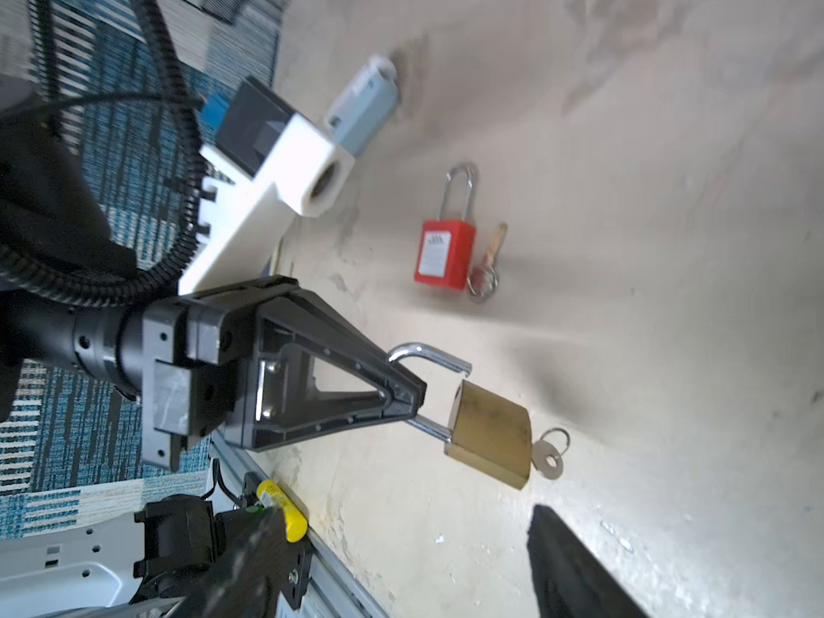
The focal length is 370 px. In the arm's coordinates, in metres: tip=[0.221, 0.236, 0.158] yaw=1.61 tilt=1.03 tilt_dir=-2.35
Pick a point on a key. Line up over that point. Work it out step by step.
Key: pixel (549, 456)
Spot straight below the gripper: (618, 466)
Offset right in the picture ~ -0.036 m
Offset up in the picture ~ 0.002 m
Picture right, in the arm's axes = (cos(yaw), sin(yaw)) = (cos(1.61), sin(1.61)) = (-0.039, 0.999)
Picture up, in the arm's axes = (-sin(yaw), cos(yaw)) = (-0.999, -0.039)
Move = offset right * picture right + offset up * picture up = -0.036 * (-0.039, 0.999) + 0.002 * (-0.999, -0.039) = (-0.001, -0.036) m
Target = tip + move = (0.221, 0.236) + (-0.001, -0.036) = (0.220, 0.200) m
Distance to move = sqrt((-0.001)**2 + (-0.036)**2) = 0.036 m
Already lined up (within 0.02 m)? 0.036 >= 0.02, so no
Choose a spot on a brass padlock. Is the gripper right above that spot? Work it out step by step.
Brass padlock: pixel (493, 434)
Spot straight below the gripper: (618, 466)
Offset right in the picture ~ -0.034 m
Offset up in the picture ~ 0.016 m
Picture right, in the arm's axes = (cos(yaw), sin(yaw)) = (cos(1.61), sin(1.61)) = (-0.039, 0.999)
Picture up, in the arm's axes = (-sin(yaw), cos(yaw)) = (-0.999, -0.039)
Move = offset right * picture right + offset up * picture up = -0.034 * (-0.039, 0.999) + 0.016 * (-0.999, -0.039) = (-0.015, -0.035) m
Target = tip + move = (0.221, 0.236) + (-0.015, -0.035) = (0.206, 0.201) m
Distance to move = sqrt((-0.015)**2 + (-0.035)**2) = 0.038 m
Lined up (within 0.02 m)? 0.038 >= 0.02, so no
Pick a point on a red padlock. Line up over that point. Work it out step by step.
Red padlock: pixel (448, 254)
Spot straight below the gripper: (618, 466)
Offset right in the picture ~ -0.091 m
Offset up in the picture ~ 0.130 m
Picture right, in the arm's axes = (cos(yaw), sin(yaw)) = (cos(1.61), sin(1.61)) = (-0.039, 0.999)
Picture up, in the arm's axes = (-sin(yaw), cos(yaw)) = (-0.999, -0.039)
Move = offset right * picture right + offset up * picture up = -0.091 * (-0.039, 0.999) + 0.130 * (-0.999, -0.039) = (-0.126, -0.096) m
Target = tip + move = (0.221, 0.236) + (-0.126, -0.096) = (0.095, 0.140) m
Distance to move = sqrt((-0.126)**2 + (-0.096)**2) = 0.158 m
Already lined up (within 0.02 m)? 0.158 >= 0.02, so no
